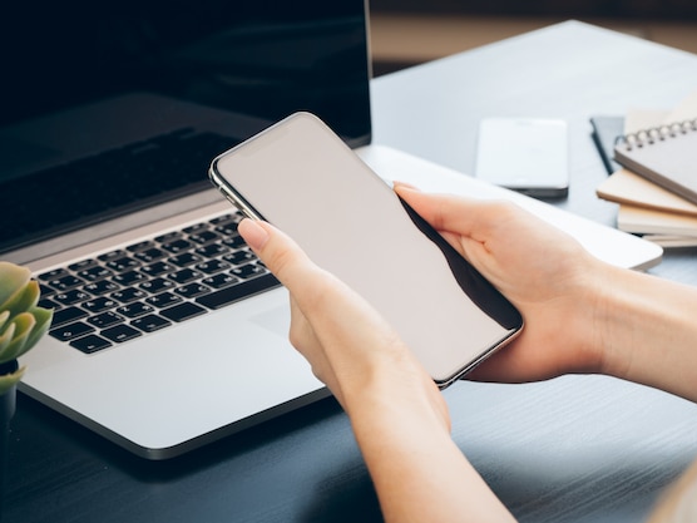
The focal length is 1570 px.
**Please report the distance between the lens and the laptop keyboard seen at (151, 284). Use inches.**
Relative to the camera, the laptop keyboard seen at (151, 284) sits at a depth of 35.0 inches.

**How far off is the keyboard key seen at (238, 291) from whoever took this picture? Use inches.**
The distance between the lens and the keyboard key seen at (238, 291) is 34.7 inches.

